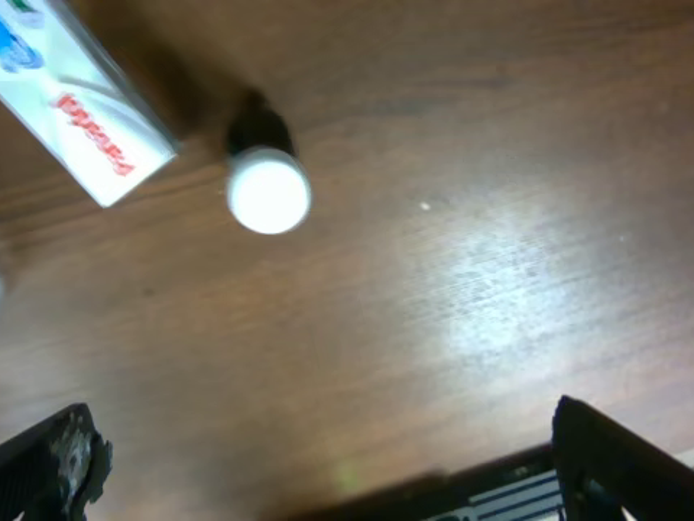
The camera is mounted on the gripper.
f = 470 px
estimated width of the white cap: 3.0 cm
the white cap depth from viewpoint: 17.1 cm
